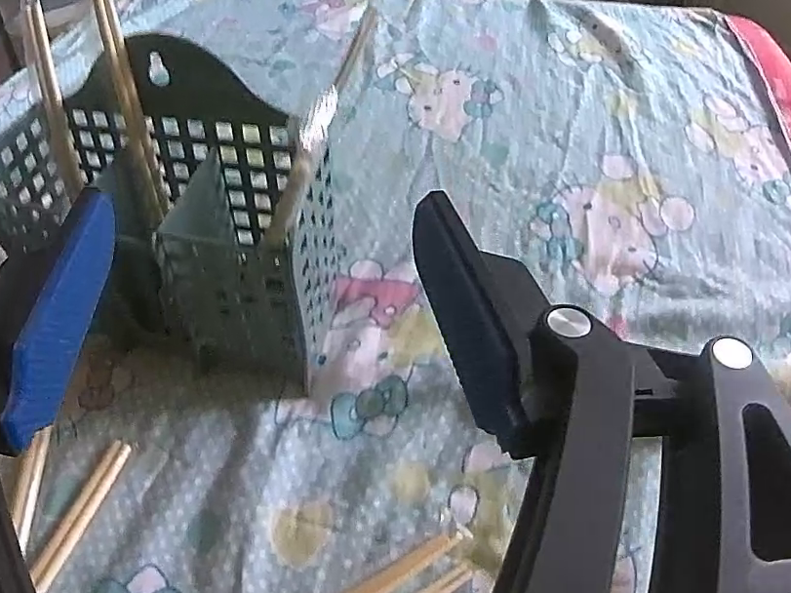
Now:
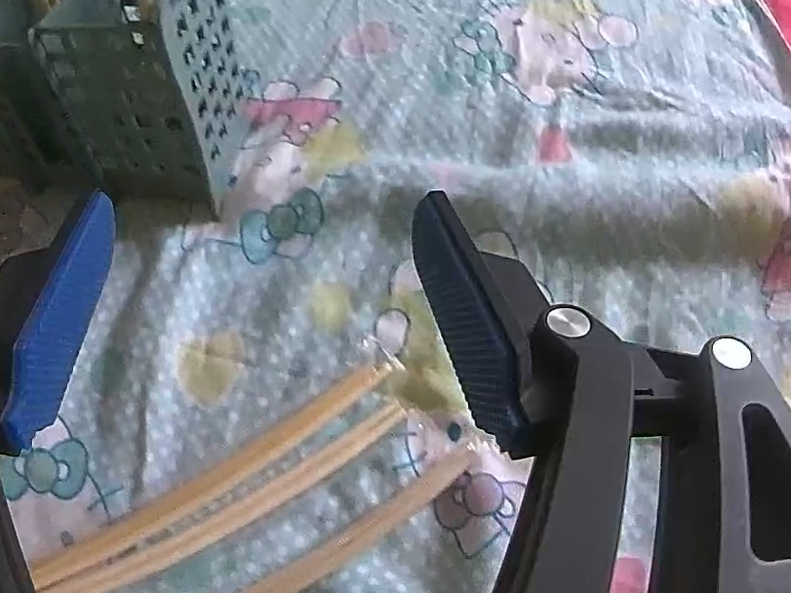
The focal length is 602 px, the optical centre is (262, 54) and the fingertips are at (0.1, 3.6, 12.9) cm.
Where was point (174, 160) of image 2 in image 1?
[271, 336]
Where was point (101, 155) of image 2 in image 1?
[202, 334]
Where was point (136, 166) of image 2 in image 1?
[234, 345]
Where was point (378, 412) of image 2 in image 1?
[448, 573]
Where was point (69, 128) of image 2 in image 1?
[172, 307]
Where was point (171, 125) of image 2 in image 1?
[273, 305]
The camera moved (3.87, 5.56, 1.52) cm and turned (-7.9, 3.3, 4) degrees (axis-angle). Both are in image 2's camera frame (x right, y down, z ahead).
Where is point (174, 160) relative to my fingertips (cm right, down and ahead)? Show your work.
In image 1: (271, 336)
Lens distortion: too large to triangulate
Estimated depth ≈ 26.5 cm
Right of the camera ≈ -4.0 cm
Down from the camera ≈ 4.8 cm
Offset = (right, down, depth) − fingertips = (-4.0, 4.8, 26.5) − (0.1, 3.6, 12.9) = (-4.1, 1.2, 13.6) cm
Between the fingers? no
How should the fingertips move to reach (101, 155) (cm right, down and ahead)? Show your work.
In image 1: (202, 334)
Lens distortion: too large to triangulate
Estimated depth ≈ 27.7 cm
Right of the camera ≈ -7.7 cm
Down from the camera ≈ 4.8 cm
Offset = (right, down, depth) − fingertips = (-7.7, 4.8, 27.7) − (0.1, 3.6, 12.9) = (-7.8, 1.2, 14.8) cm
Between the fingers? no
